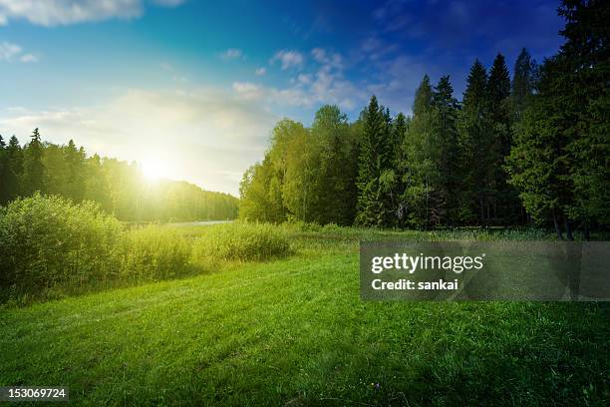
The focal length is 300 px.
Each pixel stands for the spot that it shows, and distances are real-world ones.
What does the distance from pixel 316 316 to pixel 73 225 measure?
9.59 m

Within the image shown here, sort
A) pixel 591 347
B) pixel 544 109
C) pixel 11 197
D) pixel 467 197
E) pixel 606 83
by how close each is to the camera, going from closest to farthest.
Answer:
1. pixel 591 347
2. pixel 606 83
3. pixel 544 109
4. pixel 467 197
5. pixel 11 197

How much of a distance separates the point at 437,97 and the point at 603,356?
41889 mm

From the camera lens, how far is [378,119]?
37.2 metres

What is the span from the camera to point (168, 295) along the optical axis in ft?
28.7

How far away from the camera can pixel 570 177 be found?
1653cm

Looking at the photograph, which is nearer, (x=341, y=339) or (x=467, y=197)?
(x=341, y=339)

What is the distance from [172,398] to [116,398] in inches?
30.0

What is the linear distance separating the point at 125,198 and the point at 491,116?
6903cm

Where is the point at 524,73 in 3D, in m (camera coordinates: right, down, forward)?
(26.53, -15.70, 36.03)

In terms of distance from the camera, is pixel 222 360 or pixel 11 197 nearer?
pixel 222 360

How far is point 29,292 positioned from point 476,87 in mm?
46509

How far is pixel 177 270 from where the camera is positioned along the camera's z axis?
40.7ft

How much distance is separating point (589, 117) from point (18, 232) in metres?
26.2

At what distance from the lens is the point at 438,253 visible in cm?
854

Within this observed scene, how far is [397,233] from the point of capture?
98.7ft

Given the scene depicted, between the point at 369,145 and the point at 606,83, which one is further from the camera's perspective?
the point at 369,145

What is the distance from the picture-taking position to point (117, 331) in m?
6.01

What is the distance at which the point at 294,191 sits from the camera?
1390 inches

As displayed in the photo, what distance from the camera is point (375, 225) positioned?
3531 centimetres

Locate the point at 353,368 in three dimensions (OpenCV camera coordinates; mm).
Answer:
(686, 2340, 4234)

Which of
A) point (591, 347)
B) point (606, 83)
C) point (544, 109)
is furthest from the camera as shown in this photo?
point (544, 109)

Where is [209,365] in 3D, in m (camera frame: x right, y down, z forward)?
(-1.49, 2.54, 4.68)
